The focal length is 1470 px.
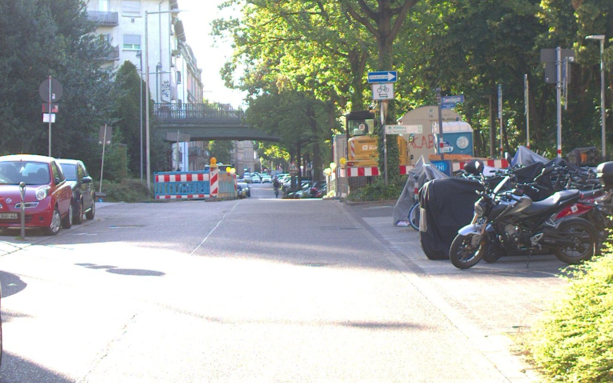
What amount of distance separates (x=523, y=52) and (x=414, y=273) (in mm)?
43636

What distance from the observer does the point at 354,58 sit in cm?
5851

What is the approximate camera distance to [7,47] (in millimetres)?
57413

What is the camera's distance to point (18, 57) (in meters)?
56.5

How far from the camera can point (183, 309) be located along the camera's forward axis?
13.9m

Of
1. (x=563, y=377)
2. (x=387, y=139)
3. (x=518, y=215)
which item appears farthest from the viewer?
(x=387, y=139)

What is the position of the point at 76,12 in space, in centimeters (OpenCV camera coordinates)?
(-966, -750, 6182)

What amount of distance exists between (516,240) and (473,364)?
26.6 ft

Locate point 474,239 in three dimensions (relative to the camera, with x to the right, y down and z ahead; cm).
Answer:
(211, 60, 1851)

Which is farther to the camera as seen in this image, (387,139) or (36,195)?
(387,139)

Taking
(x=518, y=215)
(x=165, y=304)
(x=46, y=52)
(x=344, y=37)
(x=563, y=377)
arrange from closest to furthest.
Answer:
(x=563, y=377) < (x=165, y=304) < (x=518, y=215) < (x=344, y=37) < (x=46, y=52)

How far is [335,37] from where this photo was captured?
172 ft

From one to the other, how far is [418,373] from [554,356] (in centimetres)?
96

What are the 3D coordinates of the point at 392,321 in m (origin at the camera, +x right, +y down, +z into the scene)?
(0.77, 1.16, 13.20)

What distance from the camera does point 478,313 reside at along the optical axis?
554 inches

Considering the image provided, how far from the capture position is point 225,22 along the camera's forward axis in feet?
181

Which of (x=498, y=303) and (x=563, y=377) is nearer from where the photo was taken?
(x=563, y=377)

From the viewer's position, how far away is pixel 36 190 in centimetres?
2668

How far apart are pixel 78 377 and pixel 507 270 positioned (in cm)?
981

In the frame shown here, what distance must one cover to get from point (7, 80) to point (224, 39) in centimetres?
875

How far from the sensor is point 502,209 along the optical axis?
18.3 metres

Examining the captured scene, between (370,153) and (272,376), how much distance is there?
3657 cm

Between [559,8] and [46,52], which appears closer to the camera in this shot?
[559,8]
